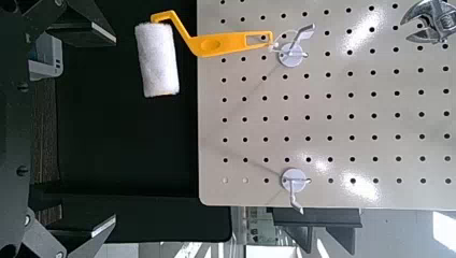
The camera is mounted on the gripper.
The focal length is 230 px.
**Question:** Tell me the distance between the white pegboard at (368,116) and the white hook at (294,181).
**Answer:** Approximately 0.131 metres

